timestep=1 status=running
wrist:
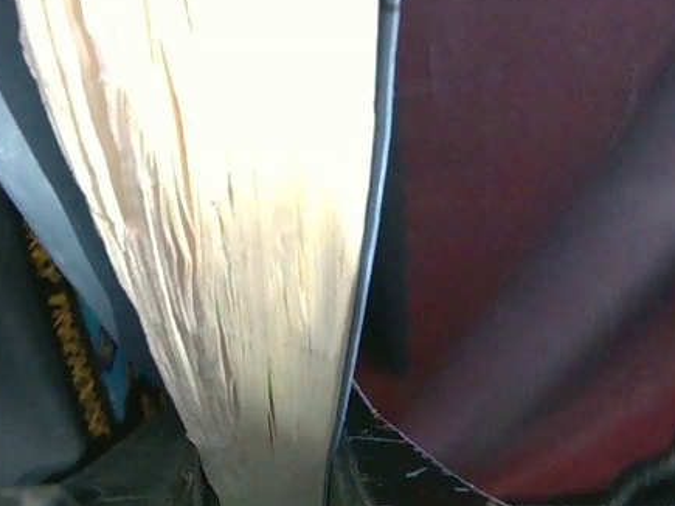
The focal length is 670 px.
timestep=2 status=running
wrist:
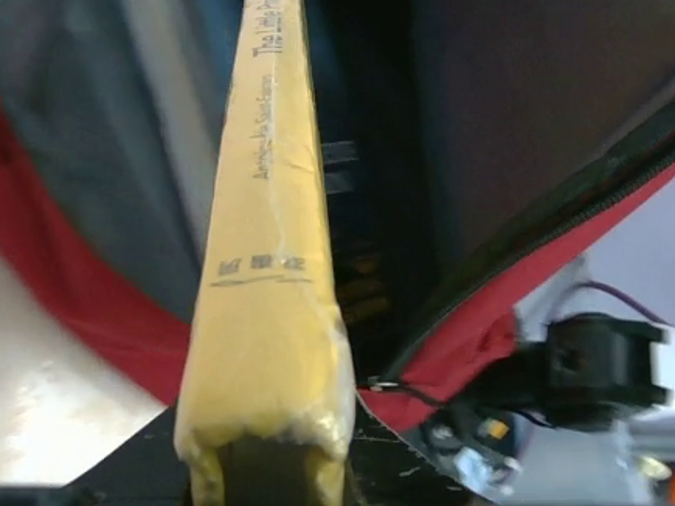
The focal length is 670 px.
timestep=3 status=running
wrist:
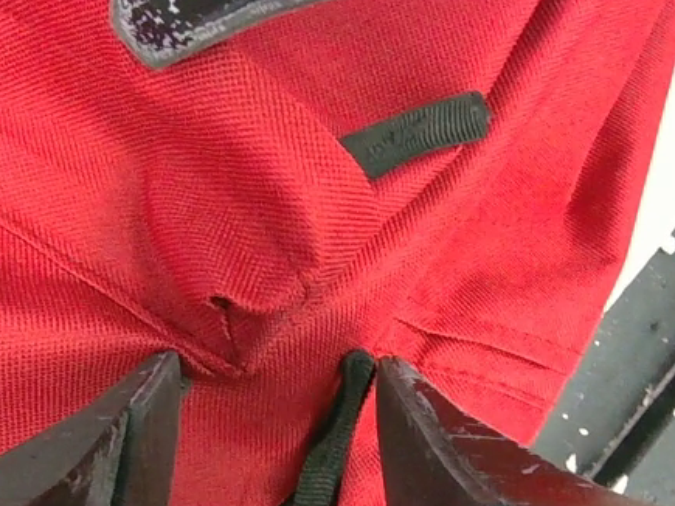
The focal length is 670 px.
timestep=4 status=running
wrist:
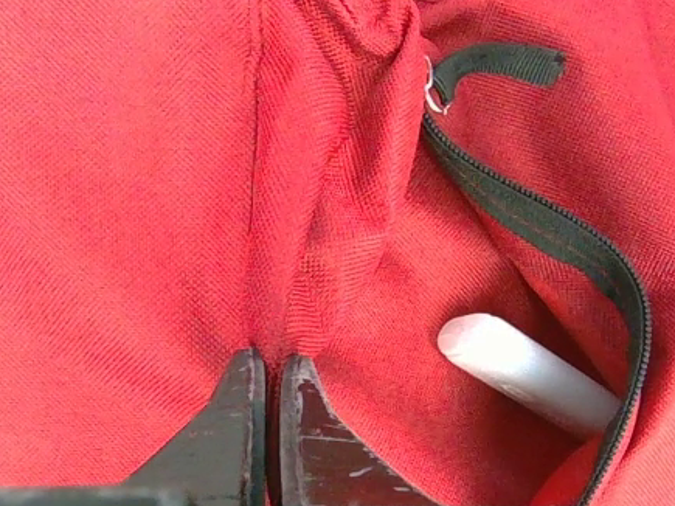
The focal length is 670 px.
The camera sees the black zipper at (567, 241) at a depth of 0.19 m.
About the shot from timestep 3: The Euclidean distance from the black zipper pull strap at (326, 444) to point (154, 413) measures 0.06 m.
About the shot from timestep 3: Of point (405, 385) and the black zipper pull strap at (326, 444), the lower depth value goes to point (405, 385).
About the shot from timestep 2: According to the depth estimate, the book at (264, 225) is 0.09 m from the camera.
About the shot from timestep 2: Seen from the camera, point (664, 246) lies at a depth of 0.80 m.
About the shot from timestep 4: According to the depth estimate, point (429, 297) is 0.20 m from the camera.
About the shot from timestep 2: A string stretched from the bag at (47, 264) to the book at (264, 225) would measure 0.25 m.
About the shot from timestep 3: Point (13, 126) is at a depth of 0.14 m.
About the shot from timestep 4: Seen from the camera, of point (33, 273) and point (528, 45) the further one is point (528, 45).
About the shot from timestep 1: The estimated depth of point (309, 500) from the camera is 0.10 m.
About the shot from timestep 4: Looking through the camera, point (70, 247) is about 0.17 m away.
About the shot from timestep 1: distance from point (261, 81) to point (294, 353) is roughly 0.04 m
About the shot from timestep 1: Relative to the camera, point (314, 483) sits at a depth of 0.10 m.
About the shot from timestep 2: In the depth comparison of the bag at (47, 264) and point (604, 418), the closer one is the bag at (47, 264).
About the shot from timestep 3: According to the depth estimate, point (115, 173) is 0.14 m from the camera.
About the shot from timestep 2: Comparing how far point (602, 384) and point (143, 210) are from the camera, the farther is point (602, 384).
